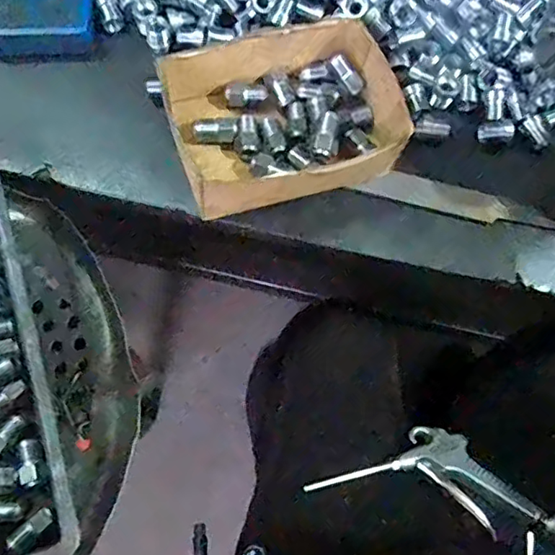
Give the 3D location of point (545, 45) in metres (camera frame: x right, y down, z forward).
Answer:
(0.150, -0.129, 0.324)

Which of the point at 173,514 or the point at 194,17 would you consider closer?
the point at 194,17

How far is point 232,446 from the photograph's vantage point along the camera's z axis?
3.156ft

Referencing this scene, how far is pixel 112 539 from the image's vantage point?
0.89m

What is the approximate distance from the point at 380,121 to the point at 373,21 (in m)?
0.09

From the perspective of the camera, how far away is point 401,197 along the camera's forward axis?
1.471 ft

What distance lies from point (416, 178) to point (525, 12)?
0.16 meters

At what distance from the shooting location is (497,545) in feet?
1.59

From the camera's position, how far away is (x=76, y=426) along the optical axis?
0.42 metres

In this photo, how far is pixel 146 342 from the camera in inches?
37.96

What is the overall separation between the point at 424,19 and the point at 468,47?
4.1 centimetres

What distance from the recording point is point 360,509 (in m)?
0.53

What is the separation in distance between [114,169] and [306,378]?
29.9cm

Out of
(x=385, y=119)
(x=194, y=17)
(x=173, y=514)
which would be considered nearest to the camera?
(x=385, y=119)

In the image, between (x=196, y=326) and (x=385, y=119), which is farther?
(x=196, y=326)

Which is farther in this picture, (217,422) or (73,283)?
(217,422)

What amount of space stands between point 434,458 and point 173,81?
400mm

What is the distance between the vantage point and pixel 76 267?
0.46 meters

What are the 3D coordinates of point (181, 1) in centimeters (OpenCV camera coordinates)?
(-7.9, -22.6, 46.7)

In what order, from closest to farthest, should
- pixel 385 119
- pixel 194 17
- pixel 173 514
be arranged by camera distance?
pixel 385 119 → pixel 194 17 → pixel 173 514

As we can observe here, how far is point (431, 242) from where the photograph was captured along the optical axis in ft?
1.46

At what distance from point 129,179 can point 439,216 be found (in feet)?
0.81

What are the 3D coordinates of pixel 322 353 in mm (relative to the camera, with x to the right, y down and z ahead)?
(49, 83, 623)
